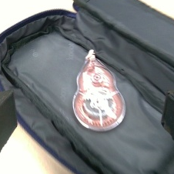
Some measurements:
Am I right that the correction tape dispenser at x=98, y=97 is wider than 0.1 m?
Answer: No.
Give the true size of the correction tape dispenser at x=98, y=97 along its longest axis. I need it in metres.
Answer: 0.077 m.
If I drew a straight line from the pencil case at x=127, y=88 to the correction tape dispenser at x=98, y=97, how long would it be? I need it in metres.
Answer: 0.036 m.
